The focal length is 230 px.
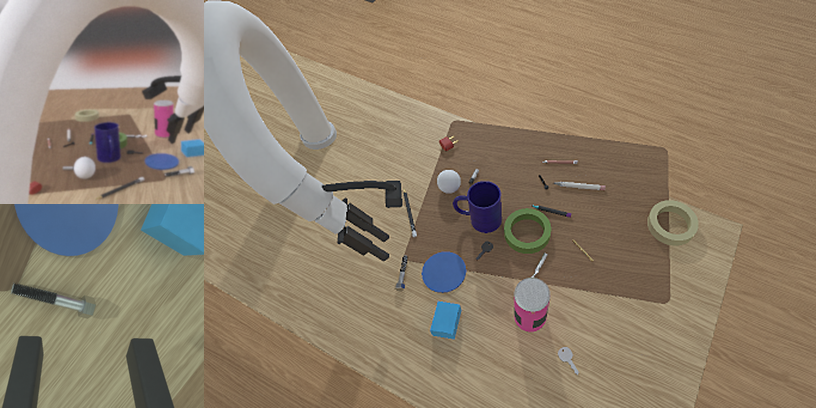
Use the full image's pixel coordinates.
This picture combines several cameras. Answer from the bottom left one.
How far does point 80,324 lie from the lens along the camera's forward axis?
23.4 cm

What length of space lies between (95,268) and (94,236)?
3.0 centimetres

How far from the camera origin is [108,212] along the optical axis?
22.0 cm

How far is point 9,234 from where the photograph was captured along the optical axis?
19.3 centimetres

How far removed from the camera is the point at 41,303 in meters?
0.215

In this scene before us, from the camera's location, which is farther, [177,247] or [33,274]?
[177,247]

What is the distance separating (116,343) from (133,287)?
0.063 metres

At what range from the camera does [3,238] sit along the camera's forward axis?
191 mm

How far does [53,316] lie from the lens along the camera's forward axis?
221mm

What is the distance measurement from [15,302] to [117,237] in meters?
0.119

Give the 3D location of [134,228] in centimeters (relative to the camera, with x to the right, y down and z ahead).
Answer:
(3.3, -7.8, 23.9)

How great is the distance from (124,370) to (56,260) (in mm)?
145

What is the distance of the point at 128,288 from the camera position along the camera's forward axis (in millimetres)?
248

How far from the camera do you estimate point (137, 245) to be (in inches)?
9.58

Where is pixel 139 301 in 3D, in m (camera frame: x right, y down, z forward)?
(0.040, -0.005, 0.256)
